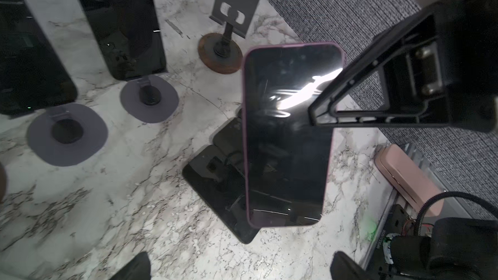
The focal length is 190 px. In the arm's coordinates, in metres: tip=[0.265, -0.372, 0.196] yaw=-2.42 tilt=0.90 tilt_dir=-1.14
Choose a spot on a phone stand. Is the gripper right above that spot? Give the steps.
Phone stand: at (221, 53)
Going straight down, the gripper lands at: (192, 247)
Gap right in the picture ≈ 0.028 m
Gap up in the picture ≈ 0.330 m
Picture right, in the arm's axes = (cos(yaw), sin(yaw)) = (cos(-2.42), sin(-2.42)) = (-0.751, -0.661)
Picture up, in the arm's axes = (-sin(yaw), cos(yaw)) = (0.661, -0.751)
Move = gap right * picture right + gap up * picture up = 0.028 * (-0.751, -0.661) + 0.330 * (0.661, -0.751) = (0.197, -0.266) m
Goal = tip + move = (0.265, -0.372) + (0.197, -0.266) = (0.462, -0.638) m
Length of the move = sqrt(0.197^2 + (-0.266)^2) = 0.331 m
Lined up (within 0.02 m)? 0.331 >= 0.02, so no
